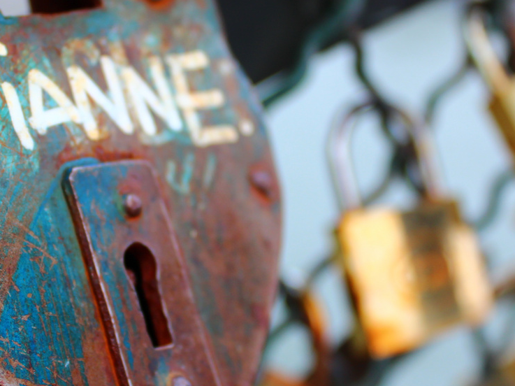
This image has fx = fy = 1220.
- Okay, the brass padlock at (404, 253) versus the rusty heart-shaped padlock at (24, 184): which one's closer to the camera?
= rusty heart-shaped padlock
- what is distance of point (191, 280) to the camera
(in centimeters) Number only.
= 23.7
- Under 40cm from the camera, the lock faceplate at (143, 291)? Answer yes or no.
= Yes.
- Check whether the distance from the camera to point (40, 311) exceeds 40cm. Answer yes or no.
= No.
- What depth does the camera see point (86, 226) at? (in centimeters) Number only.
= 22.1
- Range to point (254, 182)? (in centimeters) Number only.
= 25.7
